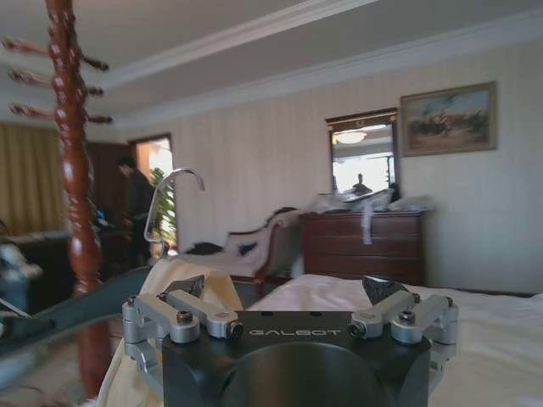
What depth does the camera see the point at (x=243, y=167) at?
~4.30 m
Using depth, how far is the point at (x=89, y=217) from the point at (x=411, y=268)?
~2.72 m
Along the viewing direction, how far away is the point at (x=496, y=167)?
~3.00 m
What's the range from the camera to the point at (x=414, y=91)?
~3.29 m
what's the real distance the point at (x=414, y=91) to the point at (x=243, y=167)
~2.15 m
Depth difference? the point at (x=411, y=268) vs. the point at (x=89, y=217).
~1.99 m
please estimate depth for the point at (x=381, y=235)
~3.04 m
